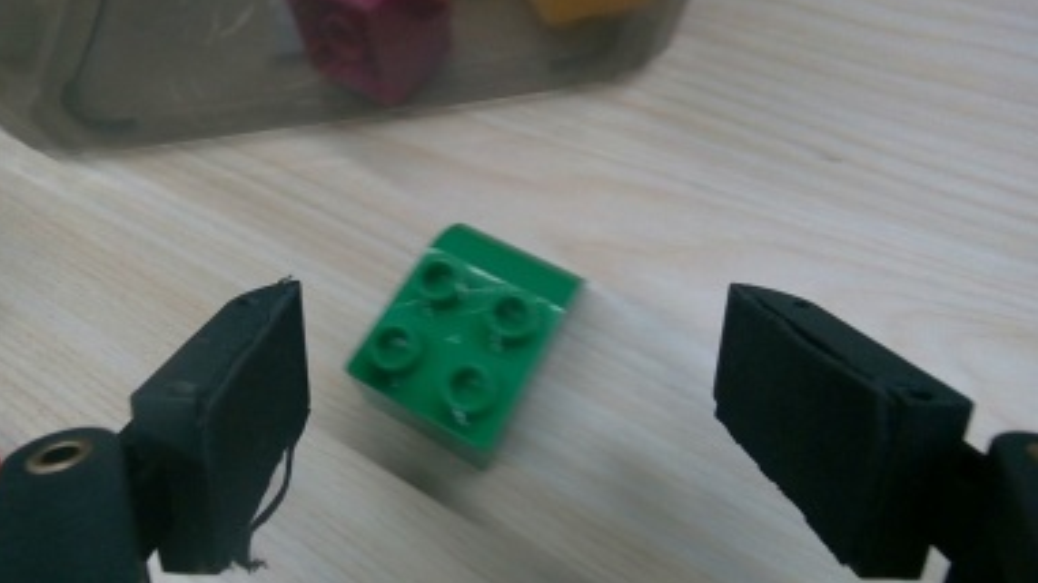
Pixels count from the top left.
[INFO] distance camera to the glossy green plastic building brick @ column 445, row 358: 121 mm
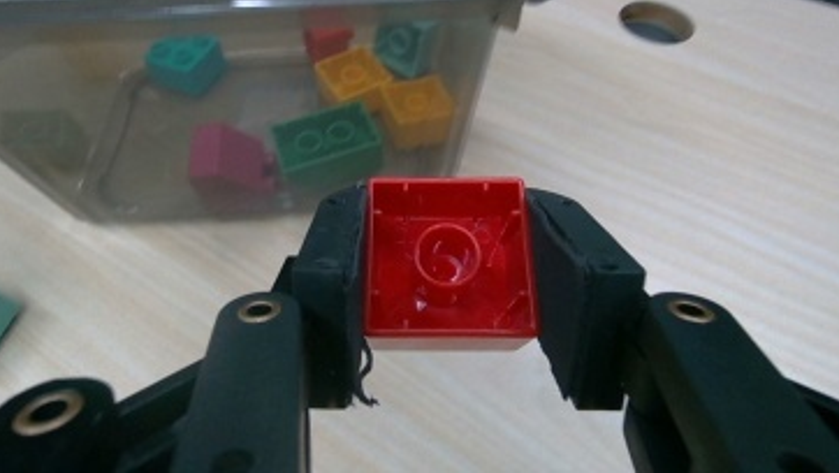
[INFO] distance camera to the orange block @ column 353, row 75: 171 mm
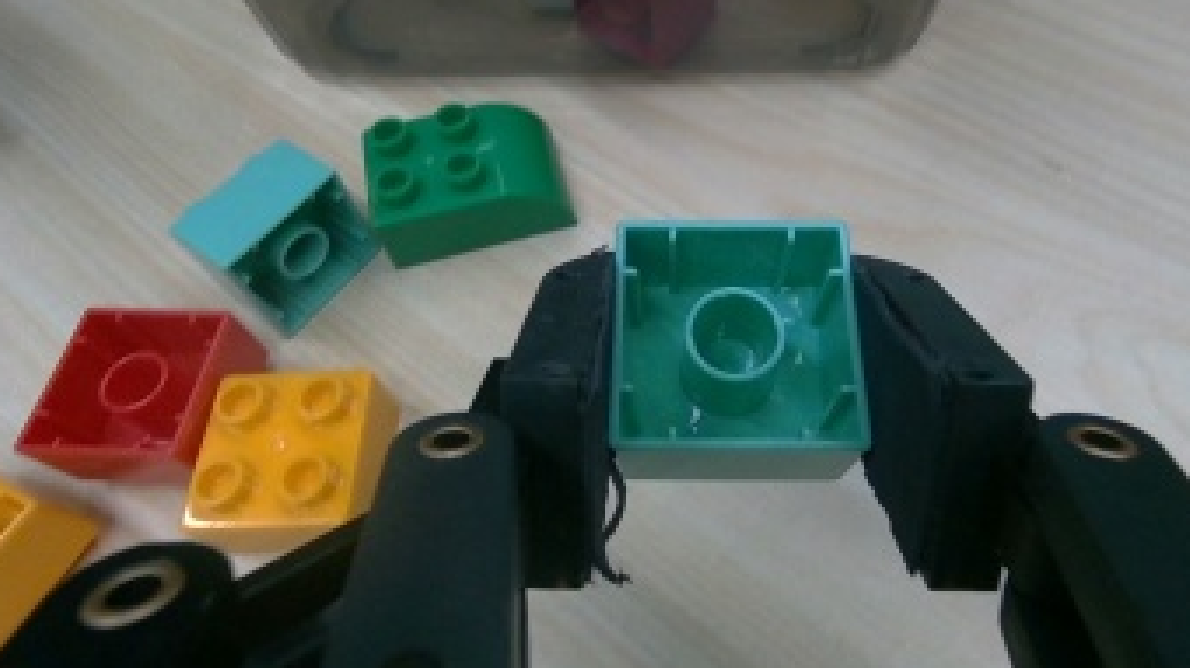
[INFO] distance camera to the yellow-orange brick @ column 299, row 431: 150 mm
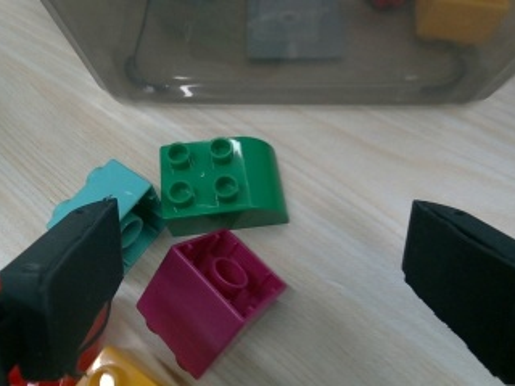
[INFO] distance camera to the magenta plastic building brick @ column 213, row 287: 102 mm
